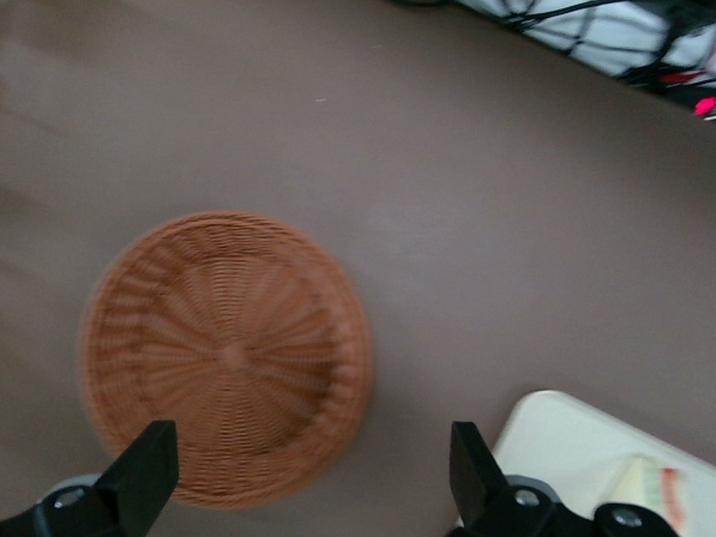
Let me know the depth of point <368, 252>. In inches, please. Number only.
20.2
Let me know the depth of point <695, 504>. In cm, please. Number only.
48.2
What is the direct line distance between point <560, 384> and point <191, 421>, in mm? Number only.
399
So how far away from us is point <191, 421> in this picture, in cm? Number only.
49.3
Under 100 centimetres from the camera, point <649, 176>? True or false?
True
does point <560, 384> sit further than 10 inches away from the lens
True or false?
True
